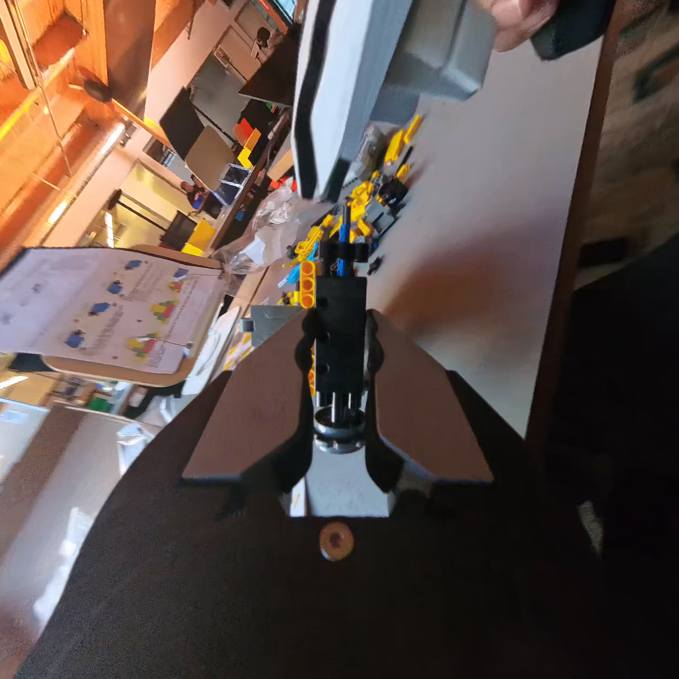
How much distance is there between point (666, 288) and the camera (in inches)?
8.68

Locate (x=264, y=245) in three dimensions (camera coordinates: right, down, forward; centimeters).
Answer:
(-13.4, -16.8, 51.5)

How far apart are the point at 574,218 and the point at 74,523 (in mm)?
555

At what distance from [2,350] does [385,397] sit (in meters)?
0.696

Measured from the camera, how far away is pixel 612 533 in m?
0.189

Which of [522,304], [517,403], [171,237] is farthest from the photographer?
[171,237]

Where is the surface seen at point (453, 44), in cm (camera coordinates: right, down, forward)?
(3.9, -10.1, 9.8)

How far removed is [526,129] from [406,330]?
0.665 feet

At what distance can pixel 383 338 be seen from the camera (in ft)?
0.358

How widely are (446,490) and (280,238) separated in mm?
589

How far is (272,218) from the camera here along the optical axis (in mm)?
663

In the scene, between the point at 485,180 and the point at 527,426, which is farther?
the point at 485,180

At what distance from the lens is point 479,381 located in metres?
0.181

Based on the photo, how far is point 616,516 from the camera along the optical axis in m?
0.191

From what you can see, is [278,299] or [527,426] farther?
[278,299]

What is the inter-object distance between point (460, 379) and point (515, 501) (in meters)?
0.038

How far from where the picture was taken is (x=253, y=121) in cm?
391.1

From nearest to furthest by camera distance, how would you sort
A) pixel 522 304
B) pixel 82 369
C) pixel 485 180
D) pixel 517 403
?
pixel 517 403 → pixel 522 304 → pixel 485 180 → pixel 82 369

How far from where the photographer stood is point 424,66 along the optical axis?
0.326 feet

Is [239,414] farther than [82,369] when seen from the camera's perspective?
No

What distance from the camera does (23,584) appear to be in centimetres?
43.9

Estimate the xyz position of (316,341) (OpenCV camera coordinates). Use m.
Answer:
(-0.011, 0.001, 0.138)

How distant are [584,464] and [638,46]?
160.3cm
